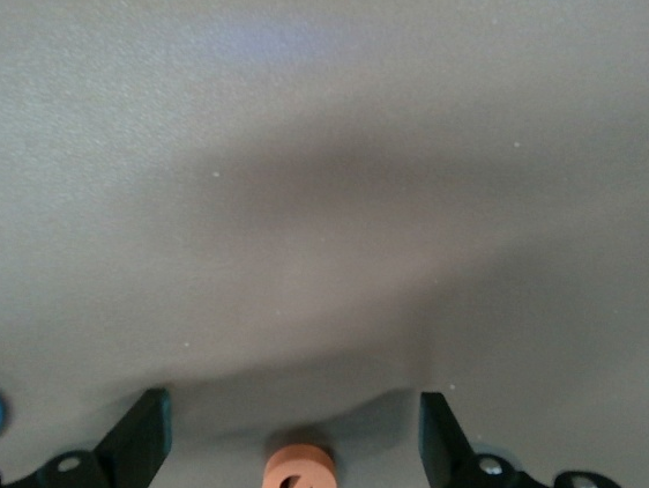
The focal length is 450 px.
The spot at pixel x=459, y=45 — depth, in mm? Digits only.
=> 130
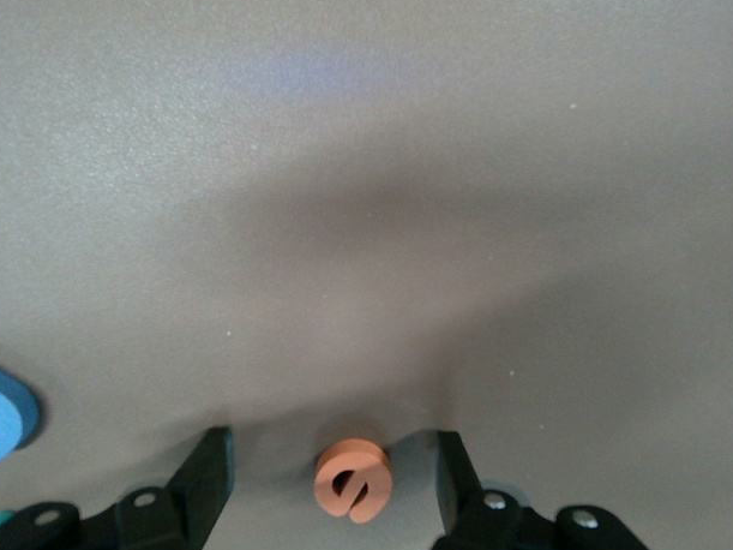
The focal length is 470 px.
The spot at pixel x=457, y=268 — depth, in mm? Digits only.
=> 143
